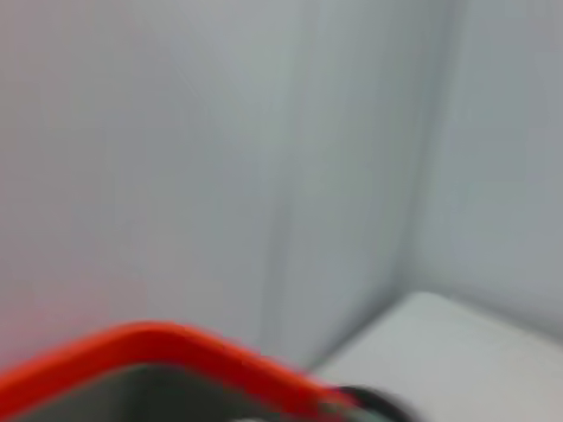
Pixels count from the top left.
In this image, the depth of the spot at [429, 390] is roughly 75.9 cm.
Straight-line distance, the spot at [491, 388] to the spot at [429, 390]: 7.4 cm.
Seen from the camera, of the spot at [366, 7] and the spot at [422, 225] the further one is the spot at [422, 225].
For the spot at [537, 222] versus the spot at [26, 70], closer to the camera is the spot at [26, 70].
The camera is separated from the spot at [231, 396] by 42.5 cm.
The camera depth at the spot at [491, 388] is 78.1 cm.
